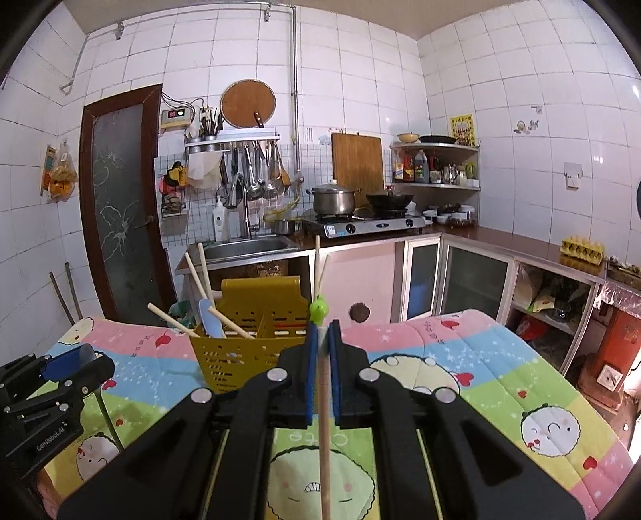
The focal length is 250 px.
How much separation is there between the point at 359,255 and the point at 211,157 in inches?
40.17

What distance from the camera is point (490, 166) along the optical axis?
58.98 inches

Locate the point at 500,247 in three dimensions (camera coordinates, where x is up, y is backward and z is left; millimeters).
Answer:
(80, -1080, -967)

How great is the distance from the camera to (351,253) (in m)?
1.30

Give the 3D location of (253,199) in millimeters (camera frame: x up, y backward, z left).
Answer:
(390, -1438, 415)

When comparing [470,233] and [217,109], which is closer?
[217,109]

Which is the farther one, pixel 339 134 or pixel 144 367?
pixel 339 134

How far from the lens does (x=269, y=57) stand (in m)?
1.28

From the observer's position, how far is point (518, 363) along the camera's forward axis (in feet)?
0.91

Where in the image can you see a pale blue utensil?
(211,318)

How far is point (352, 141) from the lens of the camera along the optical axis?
5.492 feet

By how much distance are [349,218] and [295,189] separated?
0.45 m

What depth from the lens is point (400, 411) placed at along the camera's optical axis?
0.06 meters

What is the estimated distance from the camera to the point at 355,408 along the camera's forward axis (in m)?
0.07

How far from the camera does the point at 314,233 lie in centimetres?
137.9

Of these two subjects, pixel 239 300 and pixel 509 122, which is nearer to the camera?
pixel 239 300

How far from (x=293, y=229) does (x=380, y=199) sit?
581 millimetres

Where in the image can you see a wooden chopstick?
(325,440)

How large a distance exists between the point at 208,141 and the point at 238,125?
235mm
